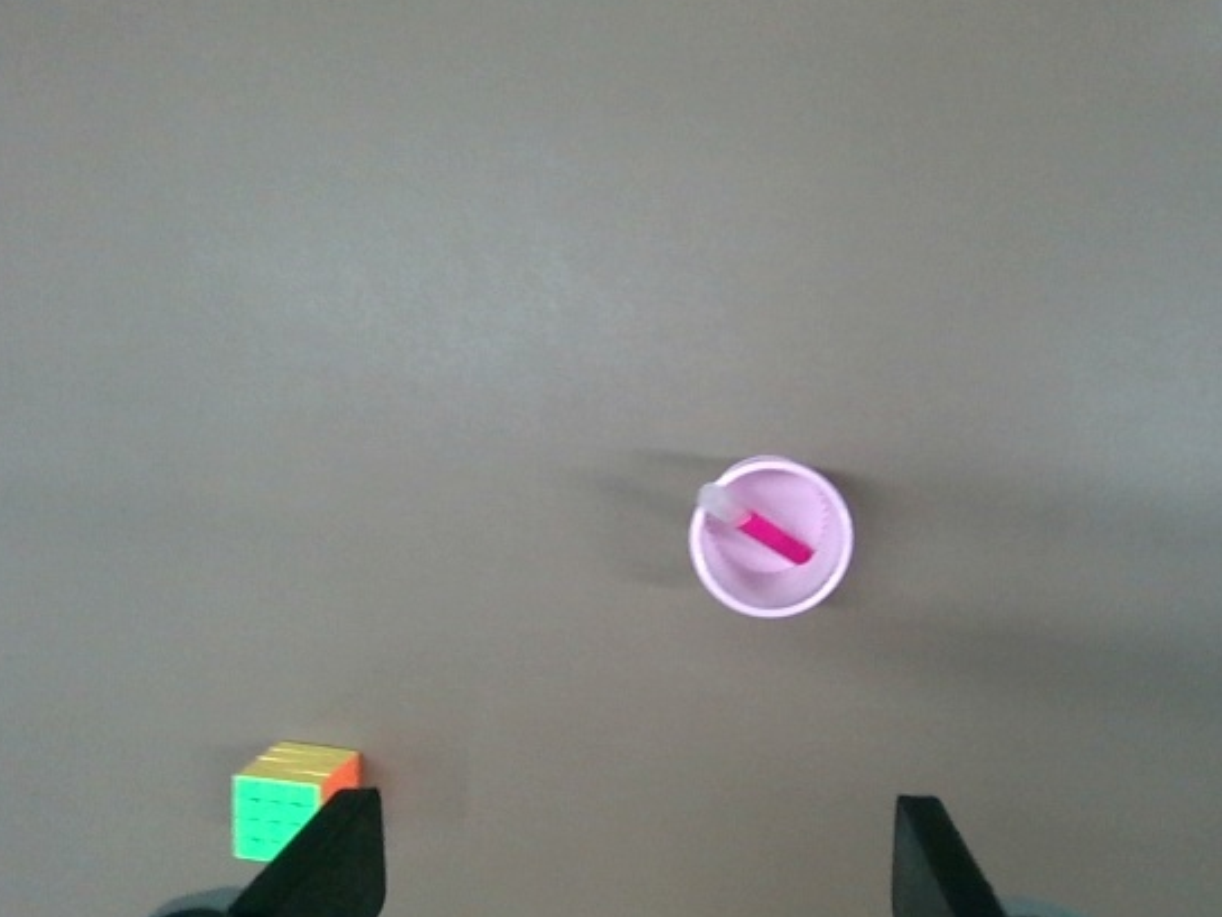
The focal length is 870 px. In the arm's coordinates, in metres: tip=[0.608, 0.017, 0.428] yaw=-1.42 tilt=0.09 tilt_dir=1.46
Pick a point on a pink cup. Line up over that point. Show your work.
Pink cup: pixel (754, 581)
Spot straight below the gripper: (727, 586)
Offset right in the picture ≈ 0.015 m
Offset up in the picture ≈ -0.004 m
Picture right, in the arm's axes = (cos(yaw), sin(yaw)) = (cos(-1.42), sin(-1.42)) = (0.150, -0.989)
Picture up, in the arm's axes = (-sin(yaw), cos(yaw)) = (0.989, 0.150)
Move = offset right * picture right + offset up * picture up = 0.015 * (0.150, -0.989) + (-0.004) * (0.989, 0.150) = (-0.002, -0.015) m
New position = tip + move = (0.608, 0.017) + (-0.002, -0.015) = (0.606, 0.002) m
Length of the move = sqrt((-0.002)^2 + (-0.015)^2) = 0.015 m
Already lined up (within 0.02 m)? 0.015 < 0.02, so yes
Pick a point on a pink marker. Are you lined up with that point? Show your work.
Pink marker: pixel (718, 503)
Spot straight below the gripper: (727, 586)
Offset right in the picture ≈ -0.004 m
Offset up in the picture ≈ 0.050 m
Picture right, in the arm's axes = (cos(yaw), sin(yaw)) = (cos(-1.42), sin(-1.42)) = (0.150, -0.989)
Picture up, in the arm's axes = (-sin(yaw), cos(yaw)) = (0.989, 0.150)
Move = offset right * picture right + offset up * picture up = -0.004 * (0.150, -0.989) + 0.050 * (0.989, 0.150) = (0.049, 0.011) m
New position = tip + move = (0.608, 0.017) + (0.049, 0.011) = (0.657, 0.028) m
Length of the move = sqrt(0.049^2 + 0.011^2) = 0.050 m
Lined up (within 0.02 m)? 0.050 >= 0.02, so no
